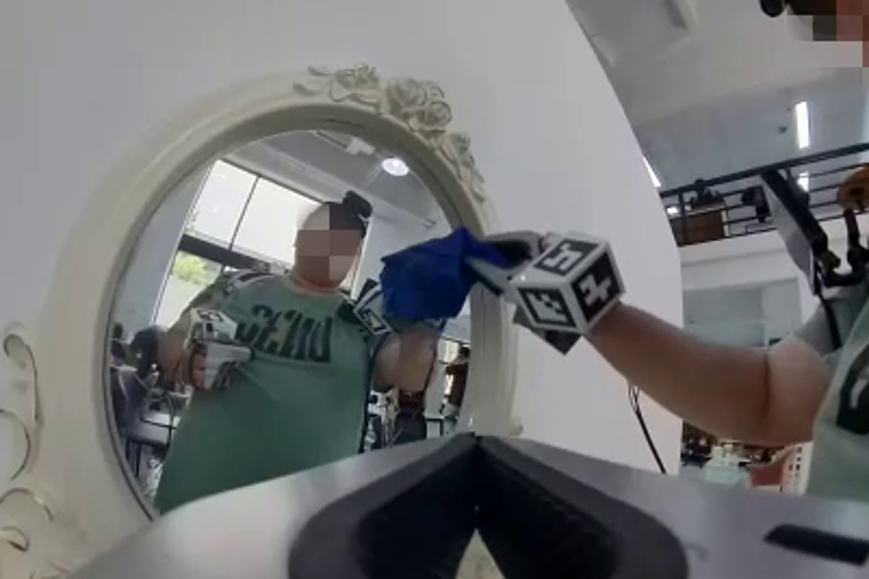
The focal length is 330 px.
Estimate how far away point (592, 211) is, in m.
0.857
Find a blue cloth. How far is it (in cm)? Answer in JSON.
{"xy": [425, 285], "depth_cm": 40.2}
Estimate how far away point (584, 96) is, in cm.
100.4
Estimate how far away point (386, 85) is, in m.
0.381
